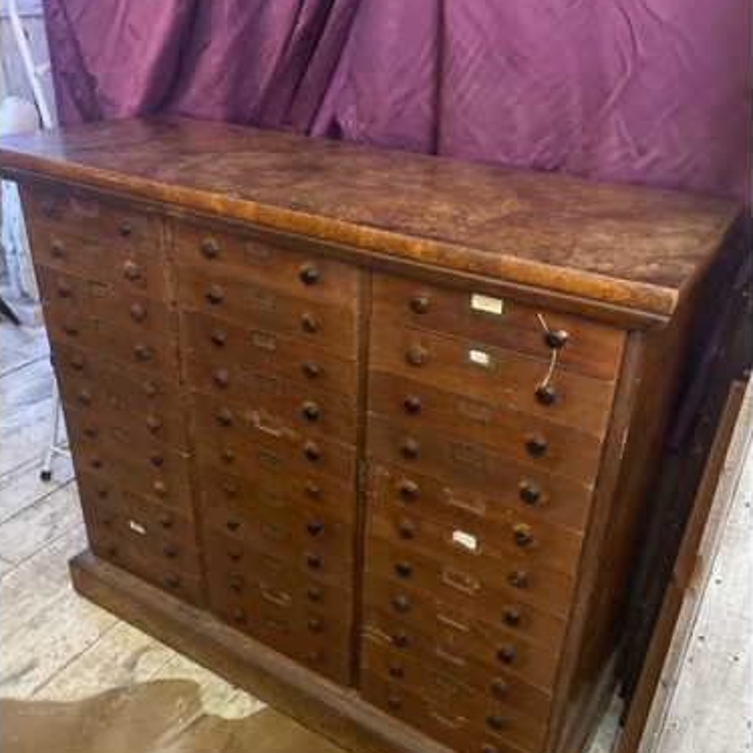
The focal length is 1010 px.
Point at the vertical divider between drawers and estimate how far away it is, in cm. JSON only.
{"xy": [363, 458], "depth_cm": 169.6}
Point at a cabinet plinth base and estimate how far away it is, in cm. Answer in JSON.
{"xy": [307, 699], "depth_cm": 201.9}
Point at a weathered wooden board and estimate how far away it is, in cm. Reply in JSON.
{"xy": [701, 705], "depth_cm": 160.0}
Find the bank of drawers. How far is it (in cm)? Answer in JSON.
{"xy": [478, 508], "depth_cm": 158.6}
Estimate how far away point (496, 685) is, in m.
1.726
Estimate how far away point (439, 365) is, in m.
1.516
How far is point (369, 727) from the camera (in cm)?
194.0
